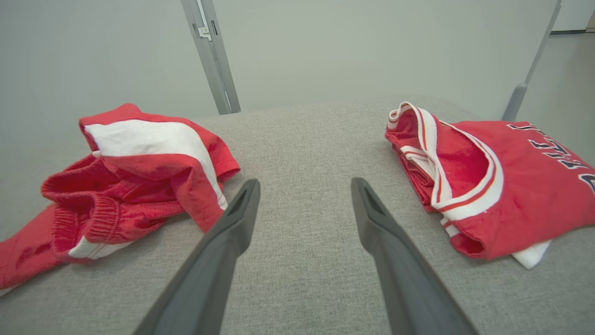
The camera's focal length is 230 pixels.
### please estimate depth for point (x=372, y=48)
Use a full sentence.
The camera sees point (x=372, y=48) at a depth of 665 millimeters.

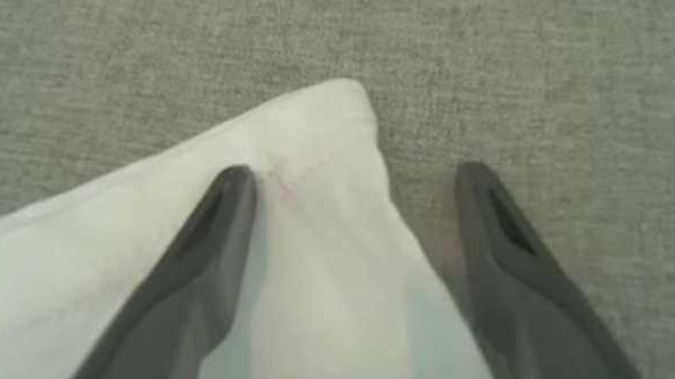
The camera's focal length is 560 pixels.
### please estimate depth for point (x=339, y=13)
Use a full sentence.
The camera sees point (x=339, y=13) at a depth of 123 millimeters.

